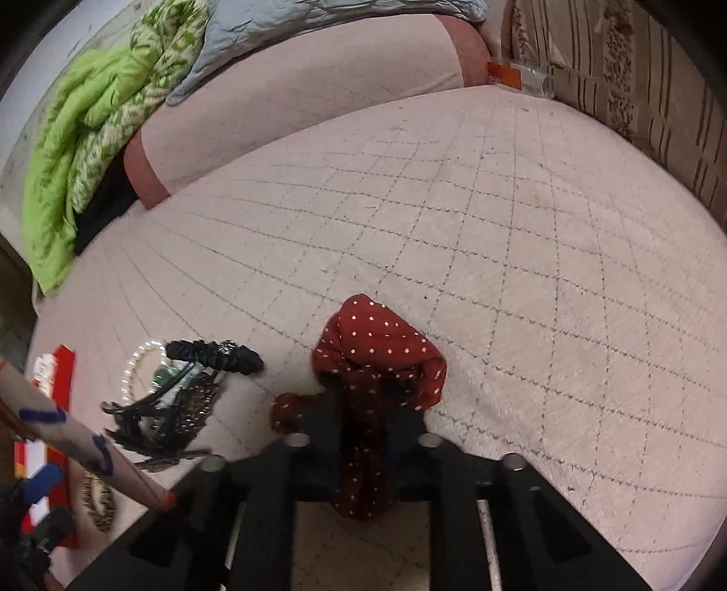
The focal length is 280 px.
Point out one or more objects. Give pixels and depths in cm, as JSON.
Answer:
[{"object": "red scrunchie", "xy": [376, 350], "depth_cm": 12.1}]

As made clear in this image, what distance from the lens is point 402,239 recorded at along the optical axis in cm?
18.8

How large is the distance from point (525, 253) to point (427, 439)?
0.457ft

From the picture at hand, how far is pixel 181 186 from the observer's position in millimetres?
429

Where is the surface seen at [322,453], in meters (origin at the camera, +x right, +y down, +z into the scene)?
(-0.011, 0.042, 0.076)

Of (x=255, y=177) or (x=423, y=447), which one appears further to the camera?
(x=255, y=177)

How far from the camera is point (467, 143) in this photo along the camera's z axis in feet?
0.79

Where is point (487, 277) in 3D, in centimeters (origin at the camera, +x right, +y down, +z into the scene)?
(7.7, -2.2, 15.5)

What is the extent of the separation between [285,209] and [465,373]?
0.21 metres

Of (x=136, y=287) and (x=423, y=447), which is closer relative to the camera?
(x=423, y=447)

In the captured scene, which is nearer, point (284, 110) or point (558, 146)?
point (558, 146)

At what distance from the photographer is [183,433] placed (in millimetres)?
139

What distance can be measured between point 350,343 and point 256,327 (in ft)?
0.28

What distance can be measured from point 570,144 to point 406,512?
1.259 ft

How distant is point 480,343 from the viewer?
5.30 inches

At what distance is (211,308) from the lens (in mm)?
201

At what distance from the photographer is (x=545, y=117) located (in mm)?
256

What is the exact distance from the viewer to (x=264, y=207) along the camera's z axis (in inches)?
10.22
